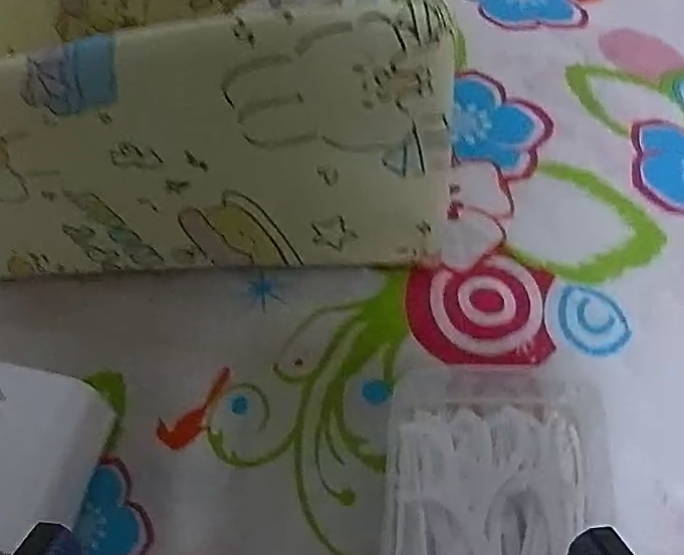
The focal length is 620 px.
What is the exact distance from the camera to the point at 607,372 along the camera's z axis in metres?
0.180

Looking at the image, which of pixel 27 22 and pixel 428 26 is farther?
pixel 27 22

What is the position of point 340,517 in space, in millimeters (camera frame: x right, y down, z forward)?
(0, 65, 160)

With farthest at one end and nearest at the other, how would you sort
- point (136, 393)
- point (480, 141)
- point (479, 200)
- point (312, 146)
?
point (480, 141)
point (479, 200)
point (136, 393)
point (312, 146)

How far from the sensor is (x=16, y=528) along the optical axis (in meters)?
0.139

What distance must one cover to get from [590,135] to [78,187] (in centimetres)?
20.4

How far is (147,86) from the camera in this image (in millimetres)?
147

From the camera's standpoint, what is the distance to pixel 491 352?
188mm

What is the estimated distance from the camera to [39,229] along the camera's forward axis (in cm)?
19.6

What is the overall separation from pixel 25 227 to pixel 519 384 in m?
0.172

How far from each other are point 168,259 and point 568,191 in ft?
0.499

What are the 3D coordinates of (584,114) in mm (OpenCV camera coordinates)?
(109, -76, 260)

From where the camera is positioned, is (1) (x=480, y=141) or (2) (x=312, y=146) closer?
(2) (x=312, y=146)

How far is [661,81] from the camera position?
0.277m

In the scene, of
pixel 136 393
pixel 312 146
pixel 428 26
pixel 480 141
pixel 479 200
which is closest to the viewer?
pixel 428 26

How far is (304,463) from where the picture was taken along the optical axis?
171 mm

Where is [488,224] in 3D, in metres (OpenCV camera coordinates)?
(0.053, -0.020, 0.221)

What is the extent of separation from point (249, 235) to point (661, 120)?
199 mm

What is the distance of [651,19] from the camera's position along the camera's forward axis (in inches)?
12.59

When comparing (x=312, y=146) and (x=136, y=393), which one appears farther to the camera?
(x=136, y=393)

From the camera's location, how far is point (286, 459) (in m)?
0.173

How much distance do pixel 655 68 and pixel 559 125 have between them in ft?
0.287

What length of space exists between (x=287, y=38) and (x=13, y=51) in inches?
7.10
